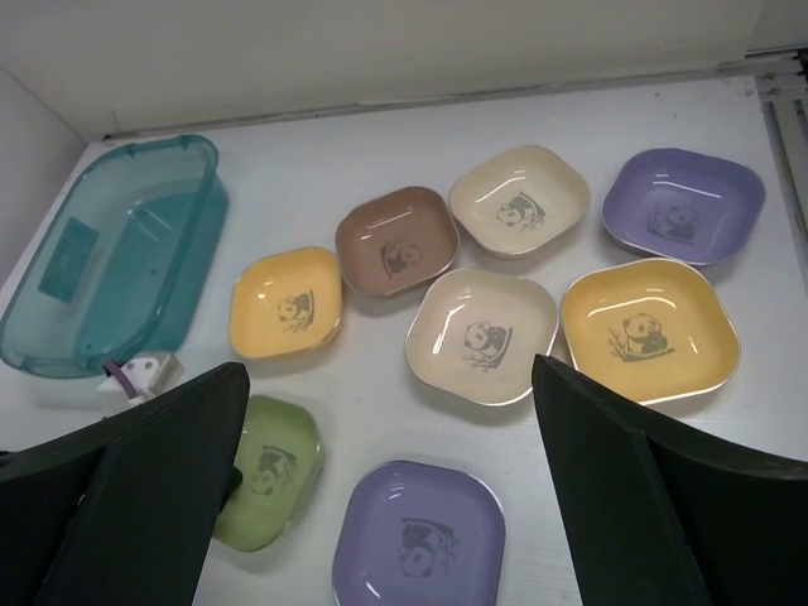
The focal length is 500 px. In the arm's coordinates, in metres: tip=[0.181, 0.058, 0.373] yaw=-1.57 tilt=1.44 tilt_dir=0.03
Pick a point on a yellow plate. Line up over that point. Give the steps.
Yellow plate: pixel (649, 331)
Where the gripper would land: (502, 530)
Error right in the image: about 0.164 m
Error up in the image: about 0.177 m
Image right, in the arm's axes = (cos(yaw), sin(yaw)) = (cos(-1.57), sin(-1.57)) = (0.001, -1.000)
Image up, in the arm's axes = (-sin(yaw), cos(yaw)) = (1.000, 0.001)
Move = error right * image right + error up * image up = 0.164 * (0.001, -1.000) + 0.177 * (1.000, 0.001) = (0.177, -0.164) m
New position = tip + move = (0.181, 0.058) + (0.177, -0.164) = (0.358, -0.106) m
Distance to move = sqrt(0.177^2 + (-0.164)^2) = 0.241 m
Lined up before the move (within 0.02 m)? 0.241 >= 0.02, so no
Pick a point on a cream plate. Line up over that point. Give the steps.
Cream plate: pixel (481, 327)
Where the gripper would land: (502, 530)
Error right in the image: about -0.002 m
Error up in the image: about 0.206 m
Image right, in the arm's axes = (cos(yaw), sin(yaw)) = (cos(-1.57), sin(-1.57)) = (0.001, -1.000)
Image up, in the arm's axes = (-sin(yaw), cos(yaw)) = (1.000, 0.001)
Move = error right * image right + error up * image up = -0.002 * (0.001, -1.000) + 0.206 * (1.000, 0.001) = (0.206, 0.002) m
New position = tip + move = (0.181, 0.058) + (0.206, 0.002) = (0.387, 0.060) m
Distance to move = sqrt(0.206^2 + 0.002^2) = 0.206 m
Lined up before the move (within 0.02 m)? 0.206 >= 0.02, so no
